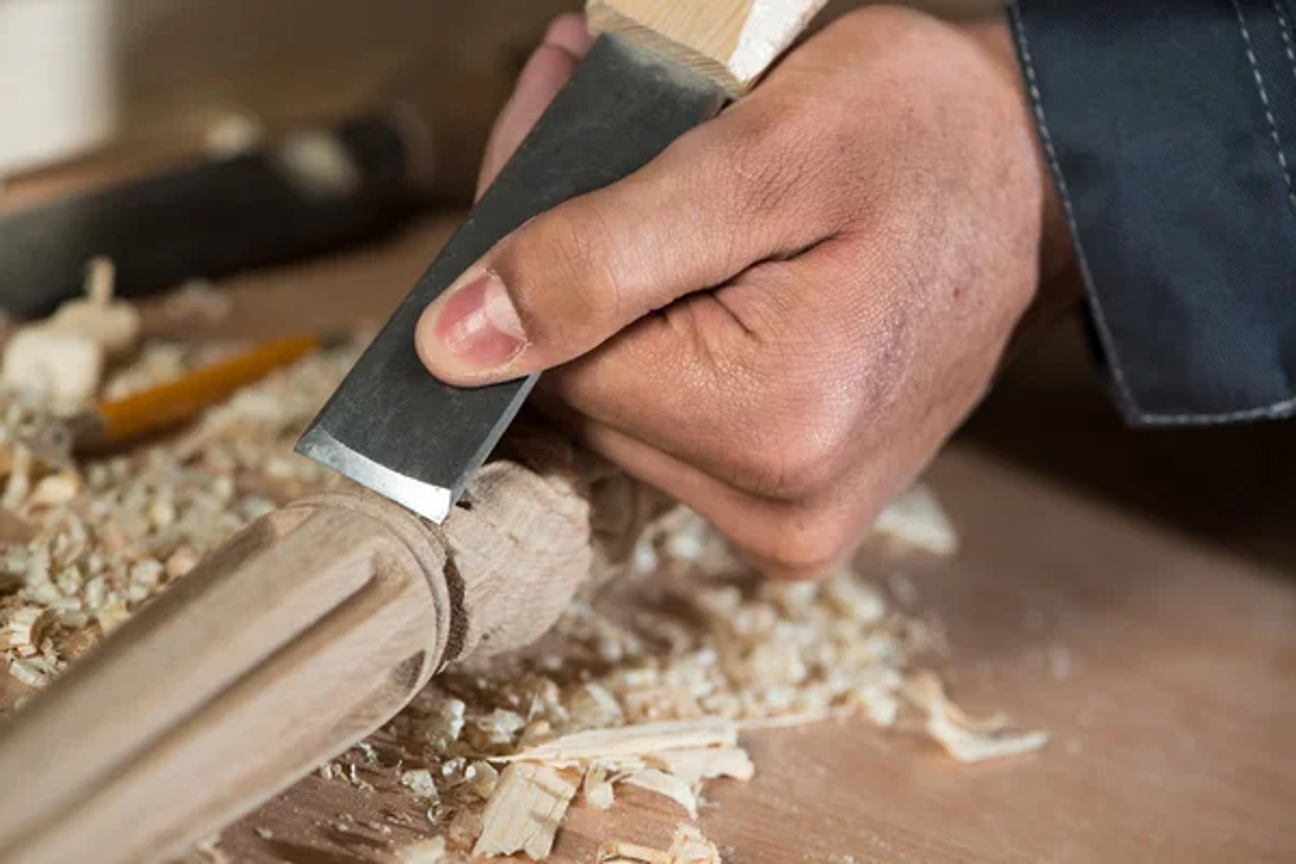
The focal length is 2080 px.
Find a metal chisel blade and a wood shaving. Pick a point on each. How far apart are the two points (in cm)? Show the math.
Metal chisel blade: at (538, 178), depth: about 34.5 cm
Wood shaving: at (631, 741), depth: about 36.0 cm
Offset across the image: about 9.7 cm
Depth offset = 36.0 - 34.5 = 1.5 cm
Distance = sqrt(offset across the image^2 + depth offset^2) = sqrt(9.7^2 + 1.5^2) = 9.8 cm
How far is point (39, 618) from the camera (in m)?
0.346
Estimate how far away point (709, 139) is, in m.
0.345
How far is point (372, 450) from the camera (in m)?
0.327
